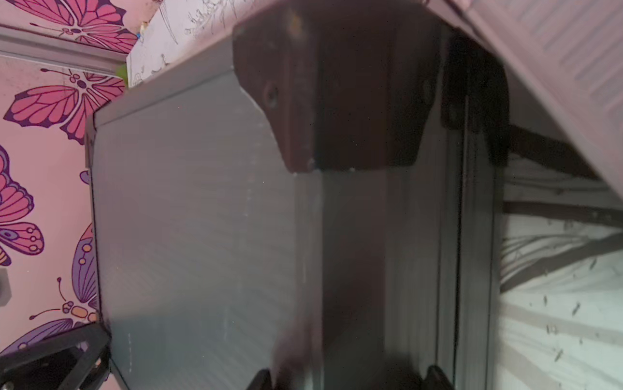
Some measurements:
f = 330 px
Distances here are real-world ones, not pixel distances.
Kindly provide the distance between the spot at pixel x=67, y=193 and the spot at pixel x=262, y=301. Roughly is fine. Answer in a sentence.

That's roughly 0.63 m.

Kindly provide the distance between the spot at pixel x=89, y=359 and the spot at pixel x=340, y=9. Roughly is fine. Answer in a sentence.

That's roughly 0.32 m.

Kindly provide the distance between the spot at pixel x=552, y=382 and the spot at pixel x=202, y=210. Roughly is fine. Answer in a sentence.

That's roughly 0.16 m.

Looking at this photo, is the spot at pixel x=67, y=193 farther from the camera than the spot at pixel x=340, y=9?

yes

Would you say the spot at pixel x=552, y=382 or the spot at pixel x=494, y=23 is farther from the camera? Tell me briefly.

Looks like the spot at pixel x=552, y=382.

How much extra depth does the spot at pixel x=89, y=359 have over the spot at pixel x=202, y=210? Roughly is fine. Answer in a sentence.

Depth difference is 0.14 m.

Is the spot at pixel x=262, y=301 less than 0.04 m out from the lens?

no

